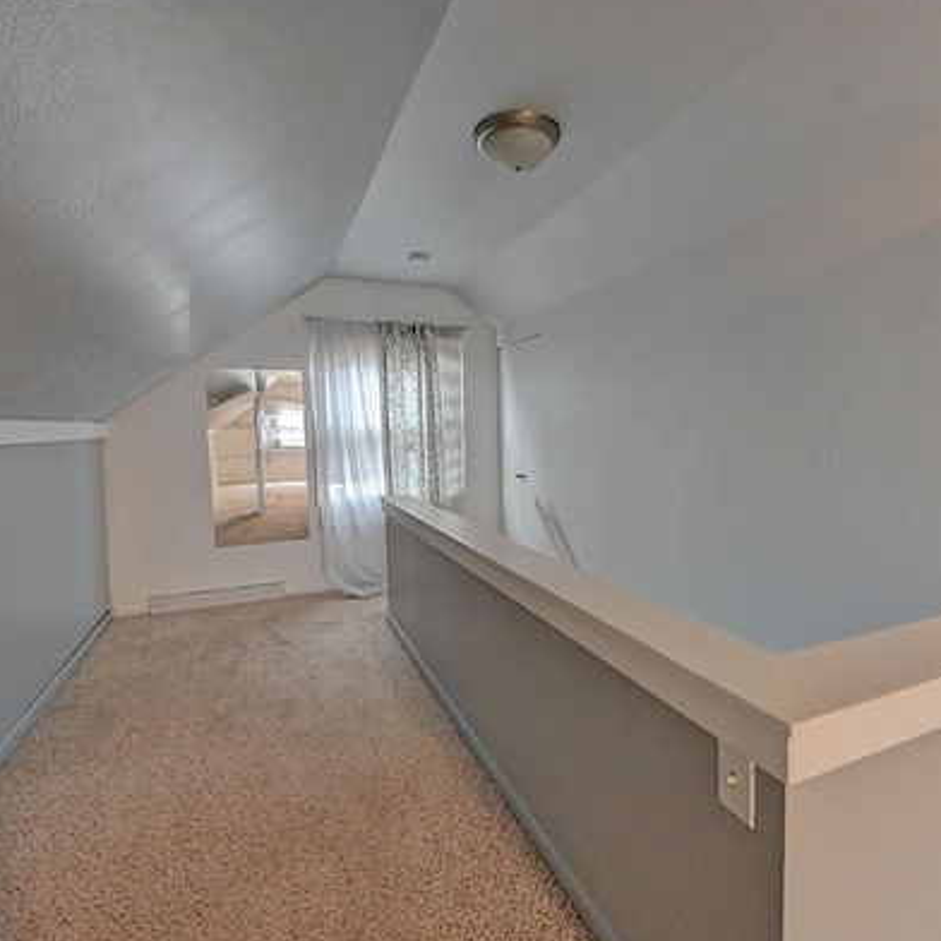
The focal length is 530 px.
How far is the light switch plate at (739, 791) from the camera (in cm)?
78.1
